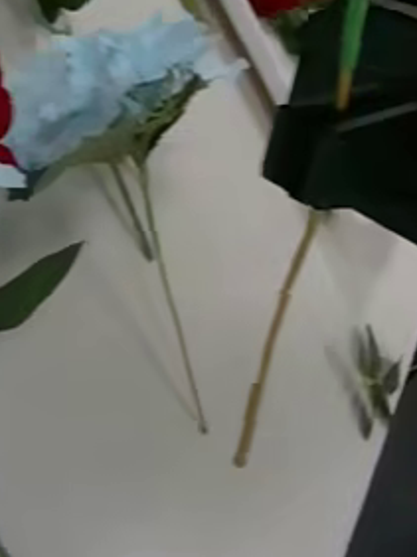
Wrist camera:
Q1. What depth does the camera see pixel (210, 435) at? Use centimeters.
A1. 56.4

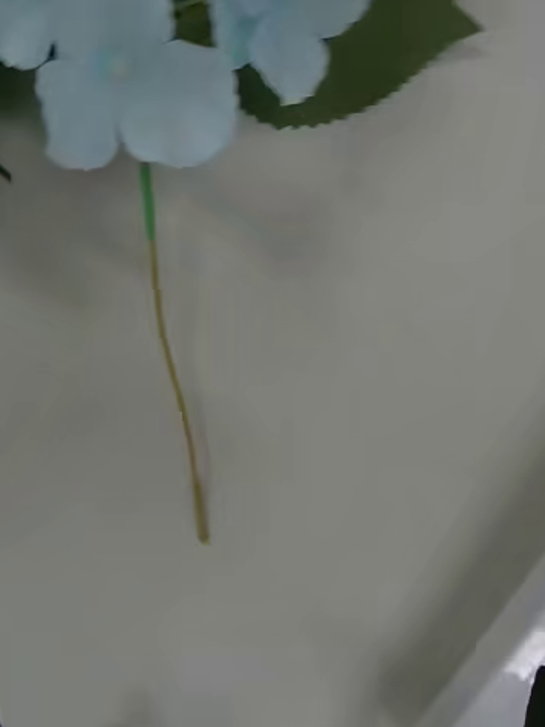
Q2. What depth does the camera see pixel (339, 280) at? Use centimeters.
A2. 25.2

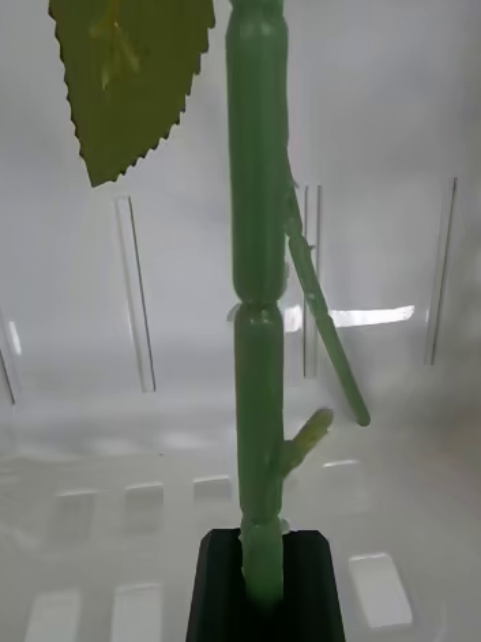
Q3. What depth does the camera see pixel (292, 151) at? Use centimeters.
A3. 16.7

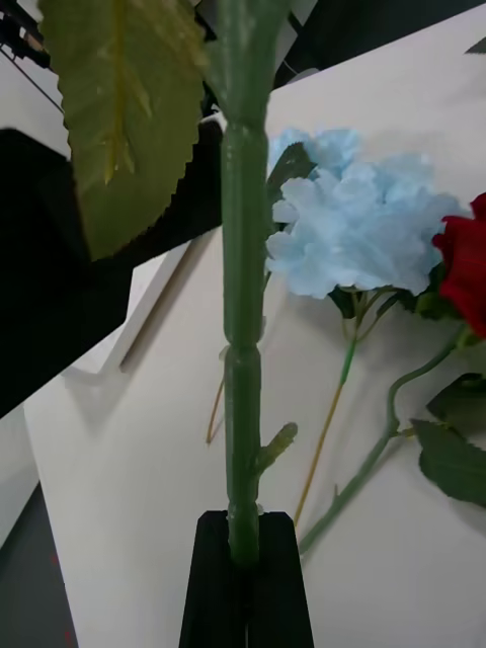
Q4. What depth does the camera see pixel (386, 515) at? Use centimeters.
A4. 23.3

